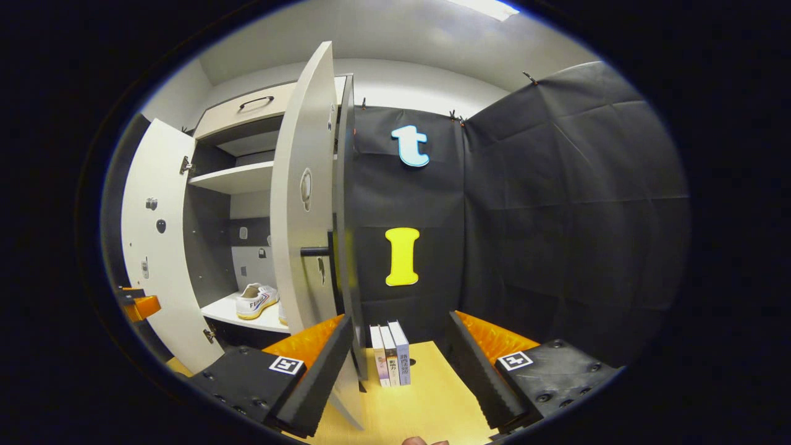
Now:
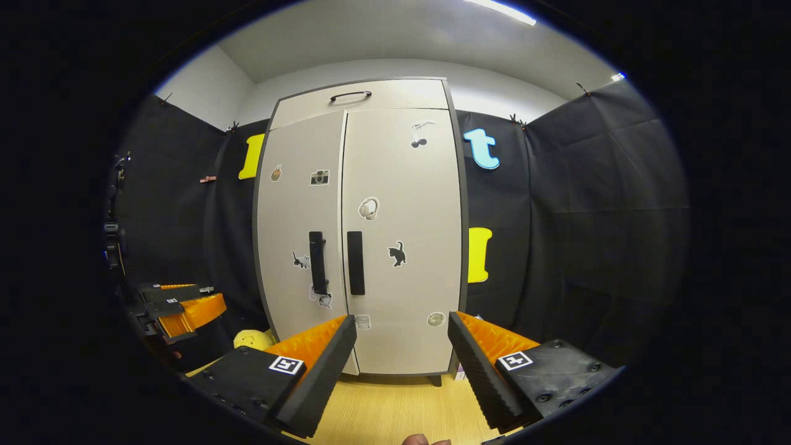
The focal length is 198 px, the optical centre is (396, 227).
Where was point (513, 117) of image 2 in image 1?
[452, 113]
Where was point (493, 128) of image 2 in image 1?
[428, 125]
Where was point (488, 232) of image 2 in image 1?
[415, 232]
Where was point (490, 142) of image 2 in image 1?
[421, 139]
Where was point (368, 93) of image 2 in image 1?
[271, 97]
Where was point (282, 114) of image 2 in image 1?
[204, 123]
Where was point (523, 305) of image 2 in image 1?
[463, 306]
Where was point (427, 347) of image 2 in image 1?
hidden
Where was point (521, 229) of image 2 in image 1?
[454, 228]
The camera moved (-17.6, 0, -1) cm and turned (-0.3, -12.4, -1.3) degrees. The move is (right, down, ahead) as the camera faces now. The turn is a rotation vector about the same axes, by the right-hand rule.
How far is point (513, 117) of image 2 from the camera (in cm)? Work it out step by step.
Match in image 1: (452, 113)
Lens distortion: too large to triangulate
Estimated depth ≈ 97.0 cm
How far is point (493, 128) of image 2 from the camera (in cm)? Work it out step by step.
Match in image 1: (428, 125)
Lens distortion: too large to triangulate
Estimated depth ≈ 96.8 cm
